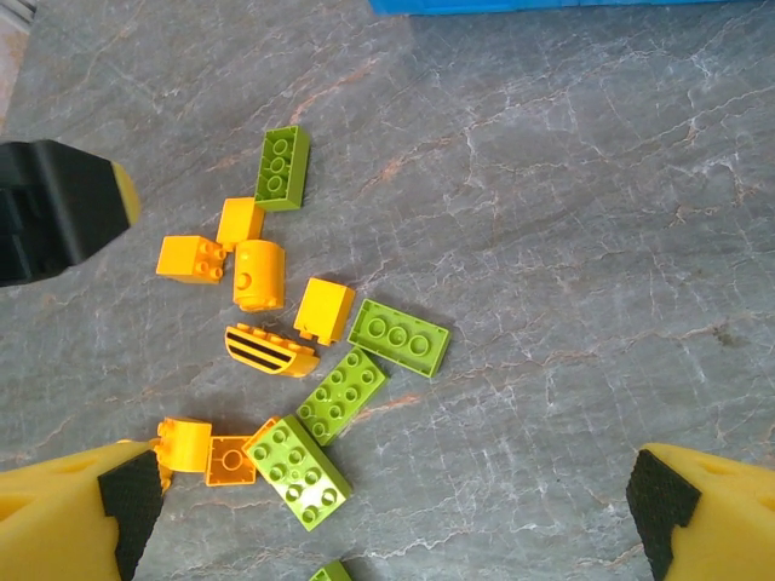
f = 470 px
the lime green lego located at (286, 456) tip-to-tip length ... 6.3cm
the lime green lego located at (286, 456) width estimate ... 3.6cm
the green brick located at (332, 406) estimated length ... 6.2cm
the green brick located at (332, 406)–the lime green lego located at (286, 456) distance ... 4.2cm
